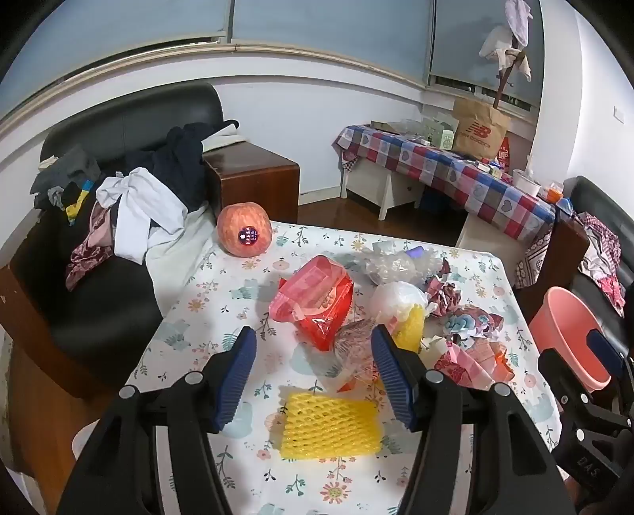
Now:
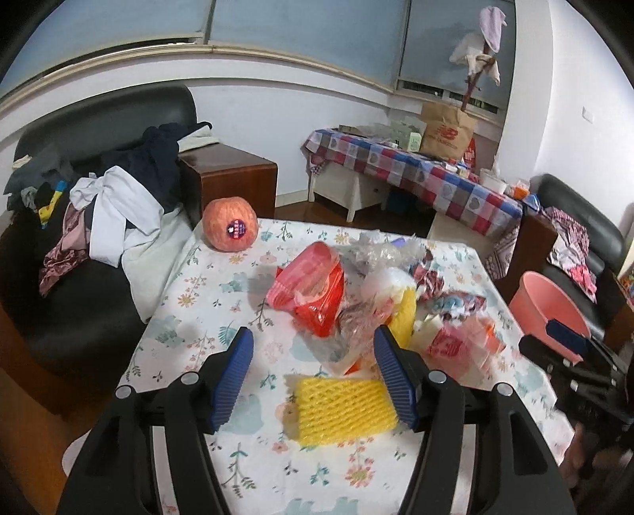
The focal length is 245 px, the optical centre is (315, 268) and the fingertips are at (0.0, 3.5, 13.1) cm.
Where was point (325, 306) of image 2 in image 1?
[330, 319]
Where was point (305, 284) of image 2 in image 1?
[309, 296]
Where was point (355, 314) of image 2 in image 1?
[354, 333]
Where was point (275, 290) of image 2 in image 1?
[278, 301]
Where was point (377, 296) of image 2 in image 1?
[380, 314]
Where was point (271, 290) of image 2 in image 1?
[274, 301]
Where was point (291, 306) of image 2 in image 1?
[292, 319]
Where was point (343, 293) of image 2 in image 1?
[351, 305]
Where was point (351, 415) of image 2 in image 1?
[336, 434]
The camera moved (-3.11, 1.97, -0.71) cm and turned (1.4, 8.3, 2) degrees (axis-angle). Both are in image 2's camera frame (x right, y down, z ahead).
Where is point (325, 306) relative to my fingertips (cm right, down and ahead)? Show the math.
Same point in image 1: (330, 319)
Lens distortion: small
With the camera's turn undone = (330, 319) rotated by (-1.4, -8.3, -2) degrees = (296, 325)
Disparity in x = 296 - 325 = -29 px
Pixels from centre = 296 - 315 = -19 px
Depth = (focal length · move right - pixels from centre · move ahead) / disparity = (245 · (-3.11) - (-19) · (-0.71)) / (-29) = (-761.95 - 13.49) / (-29) = -775.44 / (-29) = 26.7 cm
Right of the camera = (x - centre x) · depth / focal length = (325 - 315) · 26.7 / 245 = 1.1 cm
Down from the camera = (y - centre y) · depth / focal length = (306 - 268) · 26.7 / 245 = 4.1 cm
From the fingertips = (right, down, depth) - fingertips = (1.1, 4.1, 26.7) - (0.0, 3.5, 13.1) = (1.1, 0.6, 13.6) cm
Would the fingertips close on that exact spot? no
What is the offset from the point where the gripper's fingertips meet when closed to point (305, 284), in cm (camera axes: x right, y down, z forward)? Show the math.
Same point in image 1: (309, 296)
Lens distortion: small
With the camera's turn undone = (309, 296) rotated by (-1.4, -8.3, -2) degrees = (274, 303)
Disparity in x = 274 - 305 = -31 px
Pixels from centre = 274 - 315 = -41 px
Depth = (focal length · move right - pixels from centre · move ahead) / disparity = (245 · (-3.11) - (-41) · (-0.71)) / (-31) = (-761.95 - 29.11) / (-31) = -791.06 / (-31) = 25.5 cm
Right of the camera = (x - centre x) · depth / focal length = (305 - 315) · 25.5 / 245 = -1.0 cm
Down from the camera = (y - centre y) · depth / focal length = (284 - 268) · 25.5 / 245 = 1.7 cm
From the fingertips = (right, down, depth) - fingertips = (-1.0, 1.7, 25.5) - (0.0, 3.5, 13.1) = (-1.0, -1.8, 12.4) cm
Would the fingertips close on that exact spot? no
